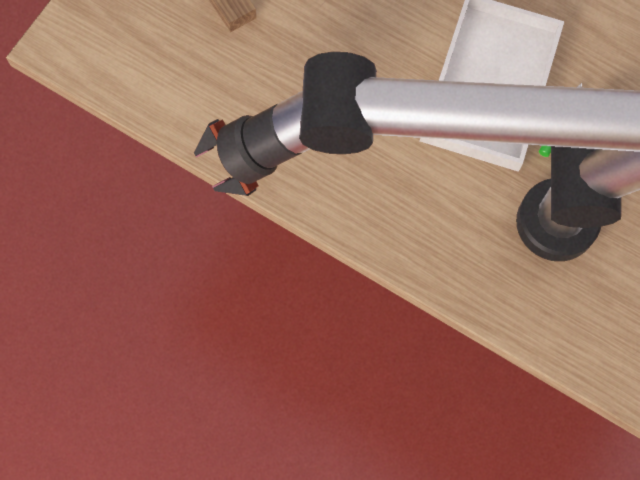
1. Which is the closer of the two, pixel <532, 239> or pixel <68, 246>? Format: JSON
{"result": "pixel <532, 239>"}
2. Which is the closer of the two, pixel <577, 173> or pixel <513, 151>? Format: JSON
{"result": "pixel <577, 173>"}
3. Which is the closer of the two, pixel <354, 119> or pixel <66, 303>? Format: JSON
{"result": "pixel <354, 119>"}
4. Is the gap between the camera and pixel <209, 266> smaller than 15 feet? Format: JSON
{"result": true}
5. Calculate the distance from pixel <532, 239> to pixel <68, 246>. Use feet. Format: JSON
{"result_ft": 4.1}
